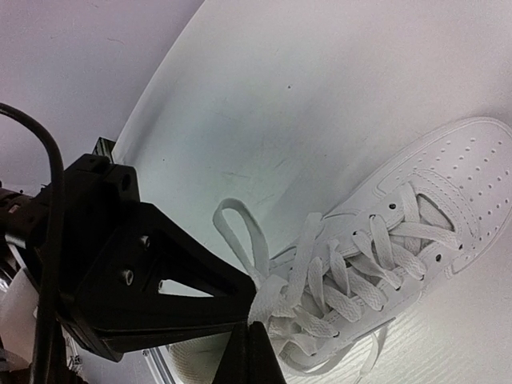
TCP delta to the shoe @ column 430, row 210 = 4 inches right; 1 inch up; 2 inches forward.
